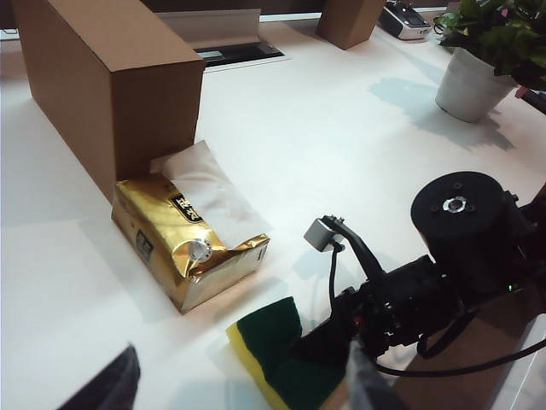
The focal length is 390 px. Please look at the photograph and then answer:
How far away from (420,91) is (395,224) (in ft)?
1.713

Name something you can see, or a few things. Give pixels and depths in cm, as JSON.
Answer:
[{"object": "gold tissue pack", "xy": [184, 243], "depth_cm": 35.3}, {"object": "potted green plant", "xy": [482, 61], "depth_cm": 78.4}, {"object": "upright brown cardboard box", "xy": [106, 80], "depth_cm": 31.9}]

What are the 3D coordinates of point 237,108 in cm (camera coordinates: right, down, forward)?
(-7.2, -16.5, 65.3)

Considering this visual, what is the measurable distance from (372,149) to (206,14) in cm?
41.6

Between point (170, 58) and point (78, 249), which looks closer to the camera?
point (170, 58)

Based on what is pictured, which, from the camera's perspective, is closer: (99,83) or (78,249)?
(99,83)

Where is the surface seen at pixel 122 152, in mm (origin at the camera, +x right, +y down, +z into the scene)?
(-151, -51, 372)

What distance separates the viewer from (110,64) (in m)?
0.314

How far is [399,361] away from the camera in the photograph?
15.86 inches

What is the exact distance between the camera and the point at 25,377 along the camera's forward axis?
0.973ft

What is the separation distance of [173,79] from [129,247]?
6.94 inches

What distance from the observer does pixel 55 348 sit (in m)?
0.318

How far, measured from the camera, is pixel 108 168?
0.395 meters

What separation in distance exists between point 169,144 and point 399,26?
1029 mm

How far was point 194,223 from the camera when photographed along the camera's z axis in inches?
14.44

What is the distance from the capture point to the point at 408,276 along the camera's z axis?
1.074ft

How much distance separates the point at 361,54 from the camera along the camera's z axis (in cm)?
100.4

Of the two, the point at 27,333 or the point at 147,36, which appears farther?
the point at 147,36
